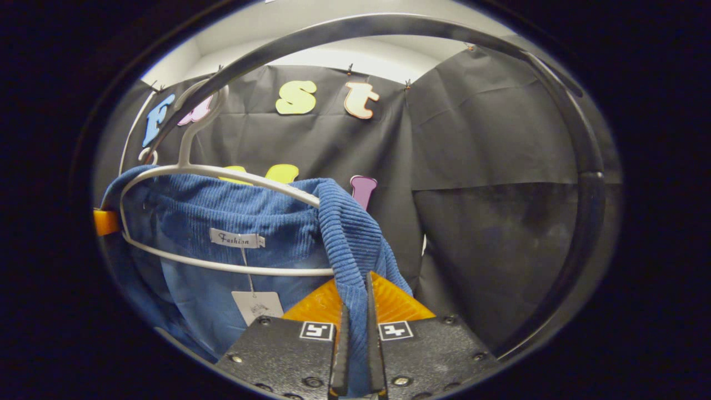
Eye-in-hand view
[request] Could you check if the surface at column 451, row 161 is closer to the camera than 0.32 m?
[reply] No
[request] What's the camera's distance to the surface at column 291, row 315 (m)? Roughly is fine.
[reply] 0.09 m
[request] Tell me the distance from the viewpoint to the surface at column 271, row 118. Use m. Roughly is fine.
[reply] 0.59 m
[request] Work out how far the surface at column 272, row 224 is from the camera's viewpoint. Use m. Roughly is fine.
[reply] 0.15 m
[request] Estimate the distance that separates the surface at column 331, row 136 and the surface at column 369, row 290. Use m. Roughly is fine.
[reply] 0.70 m
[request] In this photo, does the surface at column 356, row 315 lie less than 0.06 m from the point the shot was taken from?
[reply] No
